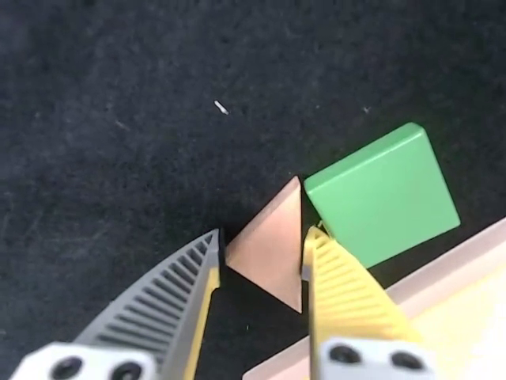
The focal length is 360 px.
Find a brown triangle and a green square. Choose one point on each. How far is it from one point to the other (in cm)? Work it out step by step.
Brown triangle: at (269, 261), depth ≈ 11.6 cm
Green square: at (379, 198), depth ≈ 10.6 cm
Offset across the image ≈ 3.8 cm
Depth offset = 11.6 - 10.6 = 1.0 cm
Distance = √(offset across the image² + depth offset²) = √(3.8² + 1.0²) = 3.9 cm
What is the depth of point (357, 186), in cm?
10.5
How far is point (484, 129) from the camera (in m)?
0.11
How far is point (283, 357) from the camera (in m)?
0.14
